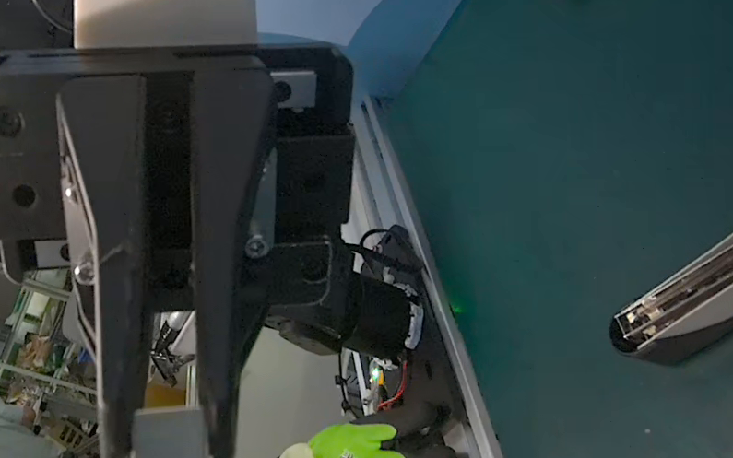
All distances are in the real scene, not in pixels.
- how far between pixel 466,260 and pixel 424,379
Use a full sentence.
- The distance from pixel 466,260 to pixel 424,379 is 98 mm.
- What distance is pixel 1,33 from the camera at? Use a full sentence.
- From the viewpoint of this photo, pixel 1,33 is 196 mm away.
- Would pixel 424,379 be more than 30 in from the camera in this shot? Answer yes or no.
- No
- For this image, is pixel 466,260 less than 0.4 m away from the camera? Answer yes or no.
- No
